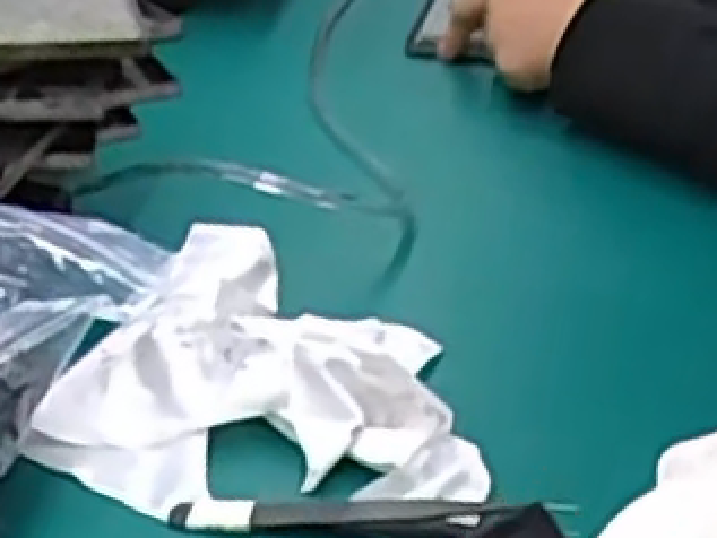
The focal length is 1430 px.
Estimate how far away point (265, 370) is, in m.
0.521
